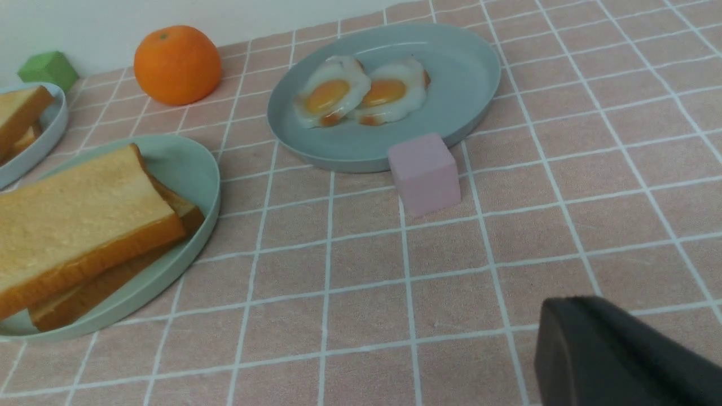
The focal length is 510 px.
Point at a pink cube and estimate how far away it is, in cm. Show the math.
Location: (425, 171)
Edges: (414, 139), (437, 210)
Size in the image = √((437 − 414)² + (210 − 139)²) = 75 px
Actual size ≈ 4.7 cm
Depth = focal length × actual size / size in the image = 510 × 4.7 / 75 = 32.0 cm
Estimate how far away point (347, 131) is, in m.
0.40
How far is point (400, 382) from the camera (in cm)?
24.9
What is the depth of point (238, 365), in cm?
27.5
